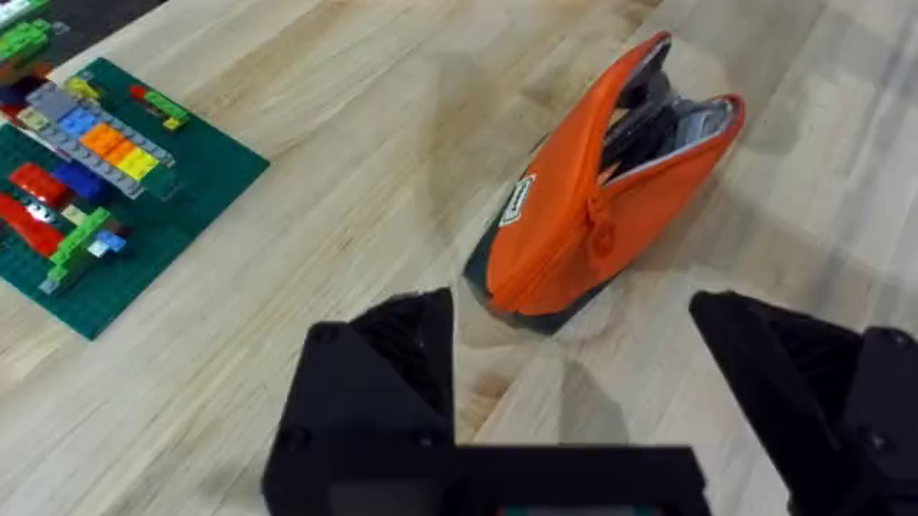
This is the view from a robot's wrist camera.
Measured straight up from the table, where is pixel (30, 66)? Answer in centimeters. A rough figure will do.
9

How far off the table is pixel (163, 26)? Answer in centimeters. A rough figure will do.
0

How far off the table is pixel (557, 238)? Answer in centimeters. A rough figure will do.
8

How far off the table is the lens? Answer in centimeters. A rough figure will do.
33

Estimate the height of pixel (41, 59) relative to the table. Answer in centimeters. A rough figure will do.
9

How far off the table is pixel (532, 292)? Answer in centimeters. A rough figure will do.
5

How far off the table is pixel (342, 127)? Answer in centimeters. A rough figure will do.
0

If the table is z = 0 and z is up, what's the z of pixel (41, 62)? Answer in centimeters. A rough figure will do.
8

